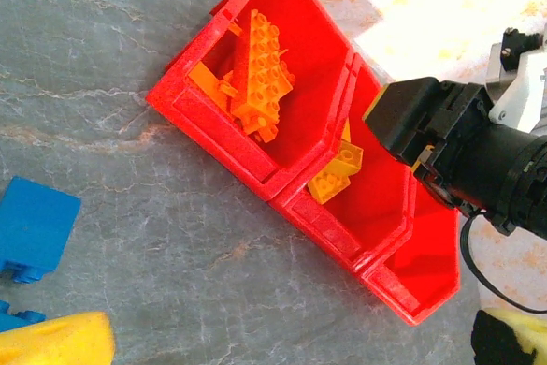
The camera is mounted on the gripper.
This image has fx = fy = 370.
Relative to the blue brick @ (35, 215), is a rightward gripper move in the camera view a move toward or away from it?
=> away from
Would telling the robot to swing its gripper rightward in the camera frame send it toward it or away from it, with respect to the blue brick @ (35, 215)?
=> away from it
